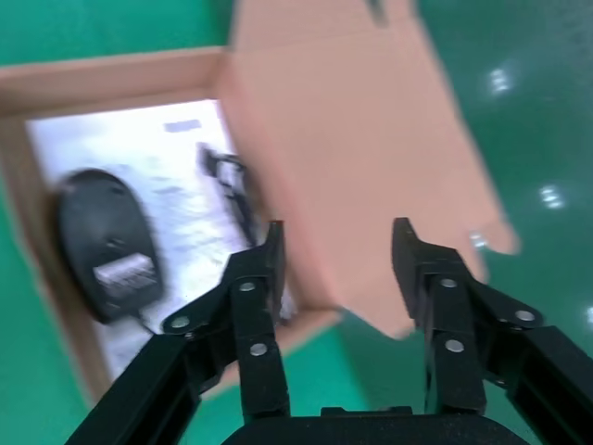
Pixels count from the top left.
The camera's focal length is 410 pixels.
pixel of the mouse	<105, 246>
